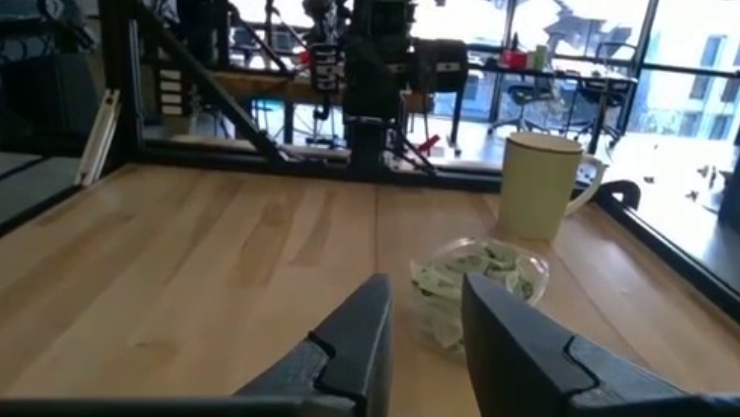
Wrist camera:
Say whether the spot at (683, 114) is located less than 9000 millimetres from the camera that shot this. yes
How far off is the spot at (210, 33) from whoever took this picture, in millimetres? about 1875 millimetres
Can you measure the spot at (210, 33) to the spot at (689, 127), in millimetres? about 4471 millimetres
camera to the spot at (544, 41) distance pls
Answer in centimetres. about 449.3 centimetres
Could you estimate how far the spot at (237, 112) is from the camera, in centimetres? about 72.2 centimetres
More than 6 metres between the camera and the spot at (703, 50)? no
